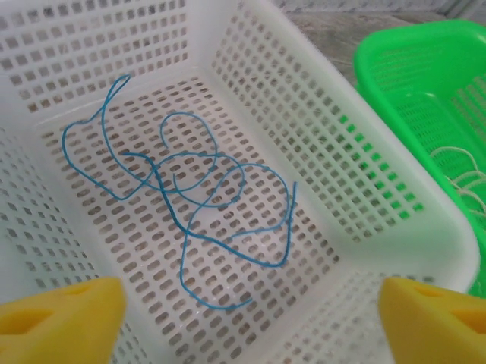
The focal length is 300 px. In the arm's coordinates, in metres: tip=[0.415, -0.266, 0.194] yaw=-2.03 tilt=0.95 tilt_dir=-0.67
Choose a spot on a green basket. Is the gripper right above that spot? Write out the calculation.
Green basket: at (421, 73)
Spot straight below the gripper: (192, 319)
Gap right in the picture ≈ 0.280 m
Gap up in the picture ≈ 0.308 m
Picture right, in the arm's axes = (cos(yaw), sin(yaw)) = (cos(-2.03), sin(-2.03)) = (-0.443, -0.896)
Picture up, in the arm's axes = (-sin(yaw), cos(yaw)) = (0.896, -0.443)
Move = gap right × picture right + gap up × picture up = 0.280 × (-0.443, -0.896) + 0.308 × (0.896, -0.443) = (0.152, -0.387) m
New position = tip + move = (0.415, -0.266) + (0.152, -0.387) = (0.567, -0.653) m
Length of the move = √(0.152² + (-0.387)²) = 0.416 m
Lined up (within 0.02 m)? 0.416 ≥ 0.02, so no
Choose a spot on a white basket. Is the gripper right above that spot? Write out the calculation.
White basket: at (225, 61)
Spot straight below the gripper: (192, 319)
Gap right in the picture ≈ 0.009 m
Gap up in the picture ≈ 0.250 m
Picture right, in the arm's axes = (cos(yaw), sin(yaw)) = (cos(-2.03), sin(-2.03)) = (-0.443, -0.896)
Picture up, in the arm's axes = (-sin(yaw), cos(yaw)) = (0.896, -0.443)
Move = gap right × picture right + gap up × picture up = 0.009 × (-0.443, -0.896) + 0.250 × (0.896, -0.443) = (0.220, -0.119) m
New position = tip + move = (0.415, -0.266) + (0.220, -0.119) = (0.635, -0.385) m
Length of the move = √(0.220² + (-0.119)²) = 0.250 m
Lined up (within 0.02 m)? 0.250 ≥ 0.02, so no
